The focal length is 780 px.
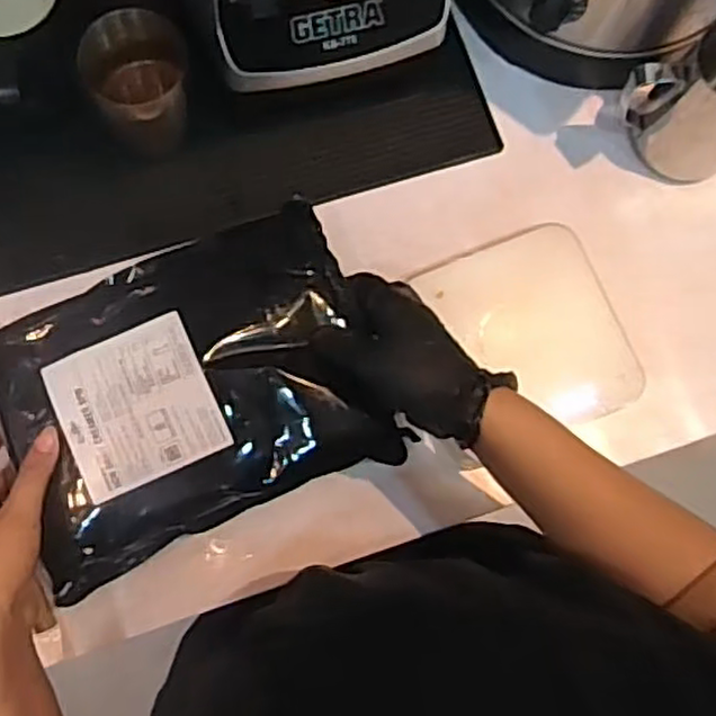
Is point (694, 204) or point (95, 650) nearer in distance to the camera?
point (95, 650)

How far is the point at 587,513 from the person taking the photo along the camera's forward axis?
46.7 cm

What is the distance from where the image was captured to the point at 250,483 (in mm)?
528

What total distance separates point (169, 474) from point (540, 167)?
406 mm

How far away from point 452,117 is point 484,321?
0.623ft

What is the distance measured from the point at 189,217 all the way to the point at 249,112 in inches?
3.86

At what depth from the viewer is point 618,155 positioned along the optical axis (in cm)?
69.5

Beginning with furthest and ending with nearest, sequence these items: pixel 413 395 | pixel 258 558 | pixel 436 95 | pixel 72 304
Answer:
pixel 436 95 > pixel 258 558 > pixel 72 304 > pixel 413 395

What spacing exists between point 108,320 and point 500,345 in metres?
0.29

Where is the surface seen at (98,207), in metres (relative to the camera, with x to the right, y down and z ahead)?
(-0.211, -0.122, 0.629)

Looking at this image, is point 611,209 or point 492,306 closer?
point 492,306

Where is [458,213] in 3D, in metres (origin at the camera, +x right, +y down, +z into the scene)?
(0.085, -0.122, 0.665)

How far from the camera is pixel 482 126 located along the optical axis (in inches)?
26.95

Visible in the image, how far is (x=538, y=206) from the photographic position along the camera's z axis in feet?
2.17

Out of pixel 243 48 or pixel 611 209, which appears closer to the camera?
pixel 243 48

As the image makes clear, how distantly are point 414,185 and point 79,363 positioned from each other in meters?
0.32

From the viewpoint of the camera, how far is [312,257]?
0.56 m

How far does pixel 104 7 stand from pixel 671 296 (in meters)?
0.50

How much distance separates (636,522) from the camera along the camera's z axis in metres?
0.46

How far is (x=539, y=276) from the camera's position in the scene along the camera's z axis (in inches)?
24.65

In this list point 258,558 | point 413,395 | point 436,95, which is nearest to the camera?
point 413,395

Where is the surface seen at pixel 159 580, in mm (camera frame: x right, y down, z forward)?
(-152, 170, 585)

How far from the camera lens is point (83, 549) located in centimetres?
49.7
